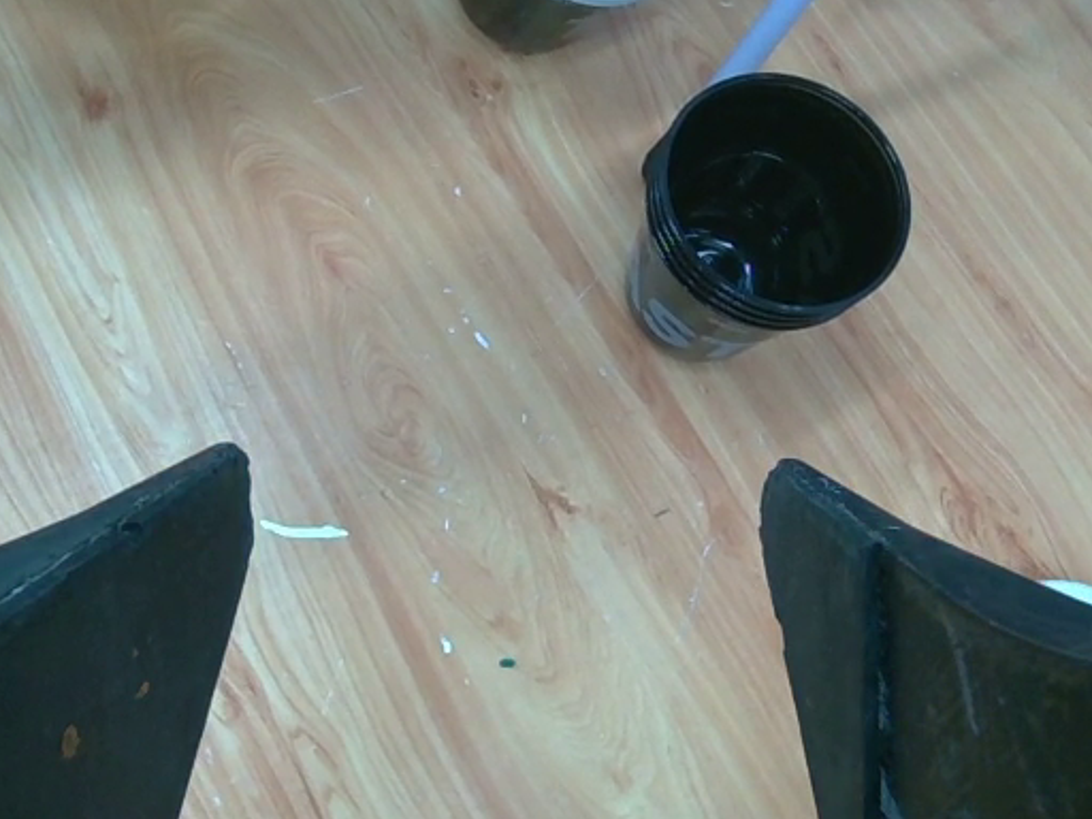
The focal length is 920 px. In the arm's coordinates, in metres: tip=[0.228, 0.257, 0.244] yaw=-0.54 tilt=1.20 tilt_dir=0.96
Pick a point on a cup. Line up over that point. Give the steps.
Cup: at (773, 239)
Spot straight below the gripper: (434, 580)
Offset right in the picture: about 0.131 m
Offset up in the picture: about 0.132 m
Picture right, in the arm's axes = (cos(yaw), sin(yaw)) = (cos(-0.54), sin(-0.54)) = (0.858, -0.514)
Picture up, in the arm's axes = (-sin(yaw), cos(yaw)) = (0.514, 0.858)
Move = offset right * picture right + offset up * picture up = 0.131 * (0.858, -0.514) + 0.132 * (0.514, 0.858) = (0.180, 0.046) m
Target = tip + move = (0.228, 0.257) + (0.180, 0.046) = (0.408, 0.303) m
Distance to move = sqrt(0.180^2 + 0.046^2) = 0.186 m
Lined up before moving (within 0.02 m)? 0.186 >= 0.02, so no
